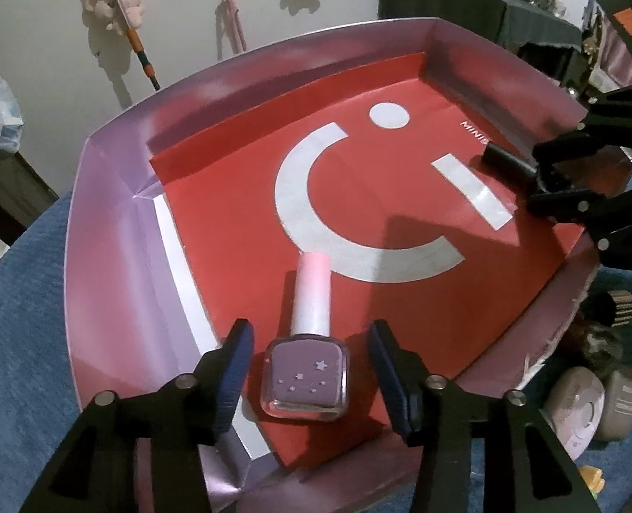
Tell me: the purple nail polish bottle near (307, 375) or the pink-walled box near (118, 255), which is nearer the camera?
purple nail polish bottle
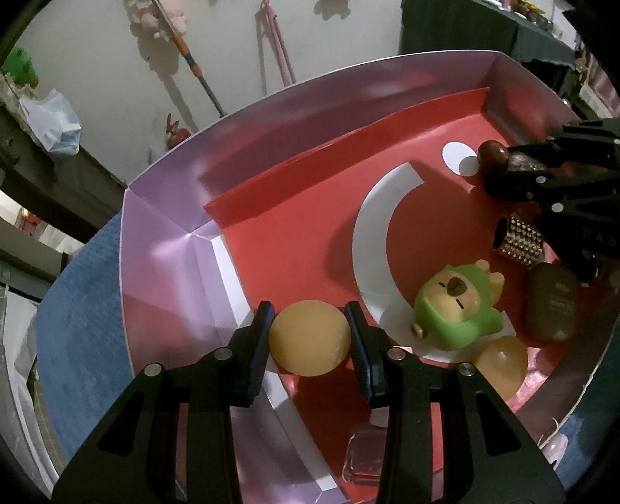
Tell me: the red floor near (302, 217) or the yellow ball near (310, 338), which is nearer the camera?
yellow ball
